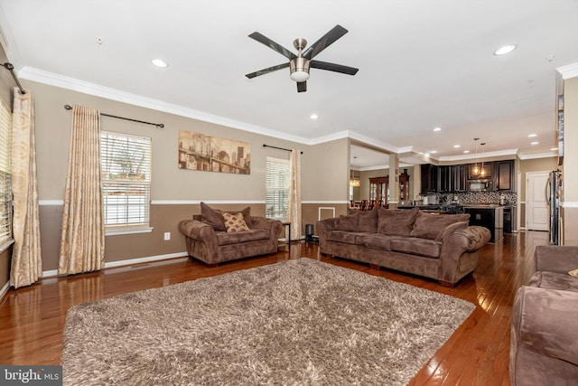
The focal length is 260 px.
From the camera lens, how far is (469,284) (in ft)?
10.5

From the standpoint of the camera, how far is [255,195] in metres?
5.67

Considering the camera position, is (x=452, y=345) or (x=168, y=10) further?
(x=168, y=10)

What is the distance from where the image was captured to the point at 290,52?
2.33 meters

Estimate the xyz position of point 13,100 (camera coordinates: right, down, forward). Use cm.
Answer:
(-322, -107, 298)

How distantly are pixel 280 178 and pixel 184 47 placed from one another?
3798 mm

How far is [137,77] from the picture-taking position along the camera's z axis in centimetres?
341

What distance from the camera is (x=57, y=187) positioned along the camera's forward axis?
11.2 ft

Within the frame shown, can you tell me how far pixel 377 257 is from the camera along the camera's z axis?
3.80 m

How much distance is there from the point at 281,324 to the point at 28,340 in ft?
6.06

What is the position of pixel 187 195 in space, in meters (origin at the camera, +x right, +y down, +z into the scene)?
(-1.84, 0.05, 4.64)

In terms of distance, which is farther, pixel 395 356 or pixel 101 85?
pixel 101 85

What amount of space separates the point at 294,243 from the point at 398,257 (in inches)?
109

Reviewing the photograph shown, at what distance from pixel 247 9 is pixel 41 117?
10.3 ft

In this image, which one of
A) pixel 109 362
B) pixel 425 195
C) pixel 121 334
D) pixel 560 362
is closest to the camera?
pixel 560 362

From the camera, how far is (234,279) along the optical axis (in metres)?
3.21

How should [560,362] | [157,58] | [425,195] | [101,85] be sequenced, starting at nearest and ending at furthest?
[560,362], [157,58], [101,85], [425,195]

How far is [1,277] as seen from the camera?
8.71ft

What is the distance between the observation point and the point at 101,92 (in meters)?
3.72

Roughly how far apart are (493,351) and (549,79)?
11.7 ft

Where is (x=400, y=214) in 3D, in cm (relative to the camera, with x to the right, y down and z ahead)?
(184, 36, 422)

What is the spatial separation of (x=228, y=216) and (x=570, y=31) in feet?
15.7

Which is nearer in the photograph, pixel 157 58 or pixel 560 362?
pixel 560 362
